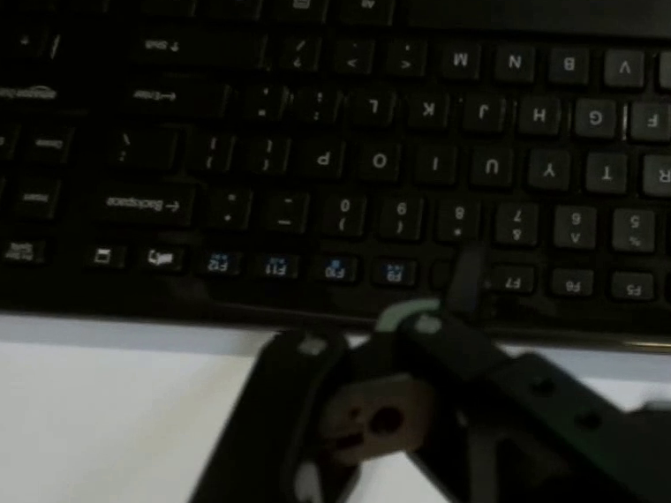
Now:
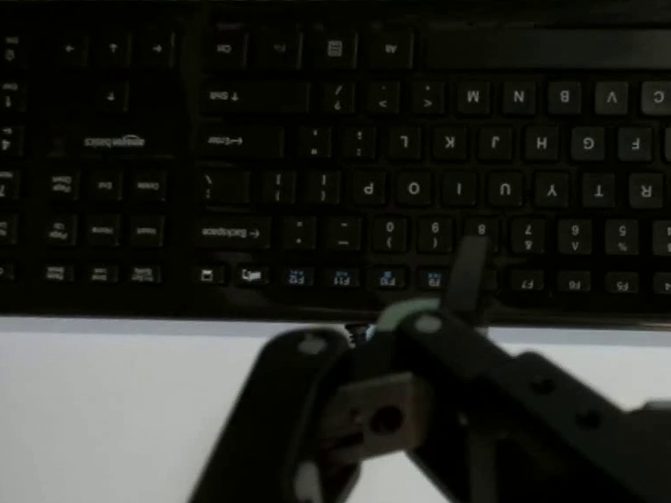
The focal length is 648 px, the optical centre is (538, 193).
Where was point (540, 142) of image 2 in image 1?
[538, 114]
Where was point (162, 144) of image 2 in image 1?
[76, 98]
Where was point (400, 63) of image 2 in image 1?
[377, 20]
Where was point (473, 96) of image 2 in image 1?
[461, 59]
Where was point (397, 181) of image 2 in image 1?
[360, 151]
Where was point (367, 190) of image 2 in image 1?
[322, 160]
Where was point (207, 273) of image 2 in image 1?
[103, 253]
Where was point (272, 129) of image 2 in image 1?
[214, 85]
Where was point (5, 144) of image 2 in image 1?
out of view
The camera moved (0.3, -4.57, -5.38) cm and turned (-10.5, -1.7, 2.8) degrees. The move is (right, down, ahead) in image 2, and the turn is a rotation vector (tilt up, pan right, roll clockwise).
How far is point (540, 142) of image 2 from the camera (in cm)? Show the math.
Match in image 1: (538, 114)
Lens distortion: small
Corrected for the turn = (538, 114) rotated by (10.5, 1.7, -2.8) degrees = (551, -11)
Disparity in y = -11 - 142 = -153 px
Pixels from centre = -11 - 193 = -204 px
Depth = (focal length * move down - pixels from centre * move ahead) / disparity = (648 * (-4.57) - (-204) * (-5.38)) / (-153) = (-2961.36 - 1097.52) / (-153) = -4058.88 / (-153) = 26.5 cm
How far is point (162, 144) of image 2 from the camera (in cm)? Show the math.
Match in image 1: (76, 98)
Lens distortion: small
Corrected for the turn = (76, 98) rotated by (10.5, 1.7, -2.8) degrees = (79, -1)
Disparity in y = -1 - 144 = -145 px
Pixels from centre = -1 - 193 = -194 px
Depth = (focal length * move down - pixels from centre * move ahead) / disparity = (648 * (-4.57) - (-194) * (-5.38)) / (-145) = (-2961.36 - 1043.72) / (-145) = -4005.08 / (-145) = 27.6 cm
